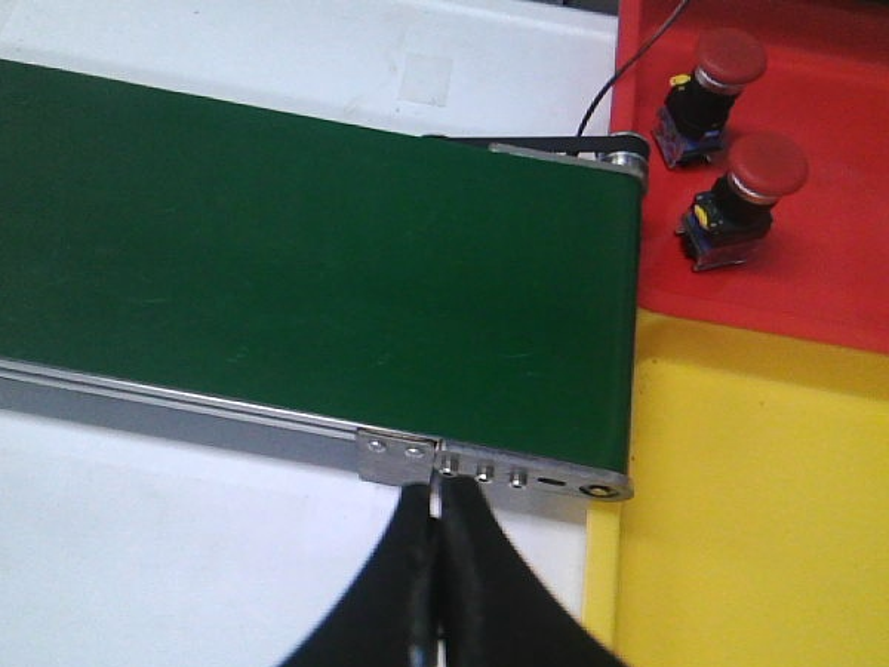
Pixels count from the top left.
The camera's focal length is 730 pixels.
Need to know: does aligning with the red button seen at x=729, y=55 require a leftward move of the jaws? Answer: no
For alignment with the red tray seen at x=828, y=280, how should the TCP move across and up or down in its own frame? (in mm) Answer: right: 220mm / down: 45mm
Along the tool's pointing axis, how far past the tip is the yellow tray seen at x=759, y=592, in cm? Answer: 18.1cm
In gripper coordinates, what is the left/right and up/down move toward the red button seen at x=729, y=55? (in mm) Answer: right: 150mm / up: 74mm
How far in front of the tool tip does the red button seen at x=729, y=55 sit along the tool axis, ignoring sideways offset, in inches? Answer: 12.5in
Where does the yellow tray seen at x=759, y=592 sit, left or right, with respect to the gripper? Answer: right
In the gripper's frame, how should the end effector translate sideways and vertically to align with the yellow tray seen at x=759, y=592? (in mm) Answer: right: 146mm / down: 158mm
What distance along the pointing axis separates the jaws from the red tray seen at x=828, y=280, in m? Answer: 0.308m
